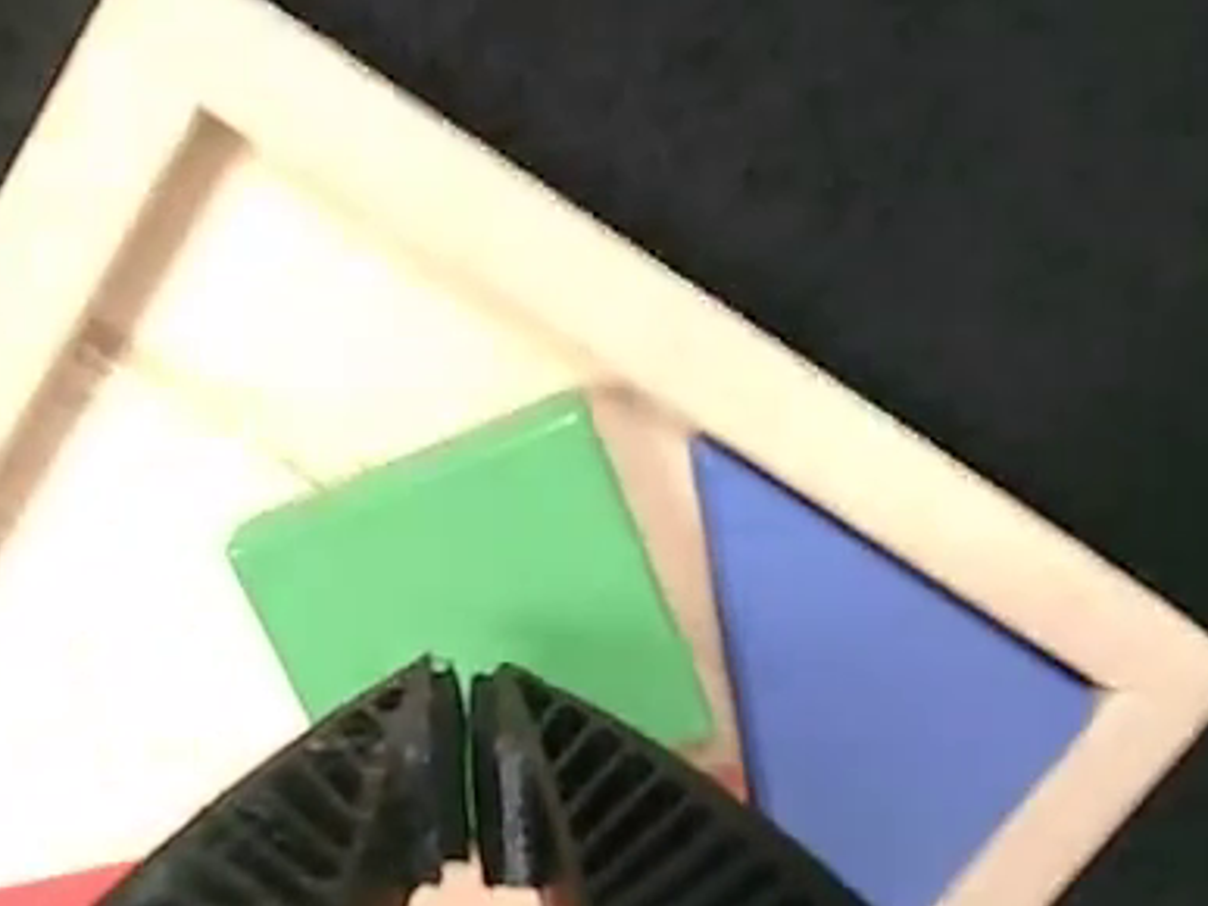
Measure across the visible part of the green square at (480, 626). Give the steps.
Actual span ≈ 3.6 cm
Endpoints: (300, 699), (647, 560)
Span in pixels = √((647 − 300)² + (699 − 560)²) = 374 px
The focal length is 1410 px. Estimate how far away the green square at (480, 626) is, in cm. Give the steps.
Depth = focal length × actual span ÷ span in pixels = 1410 × 3.6 ÷ 374 = 13.6 cm
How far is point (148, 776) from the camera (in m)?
0.146
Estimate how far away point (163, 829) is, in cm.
14.8
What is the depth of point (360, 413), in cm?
13.6
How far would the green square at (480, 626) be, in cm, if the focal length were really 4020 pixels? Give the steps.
Depth = focal length × actual span ÷ span in pixels = 4020 × 3.6 ÷ 374 = 38.7 cm
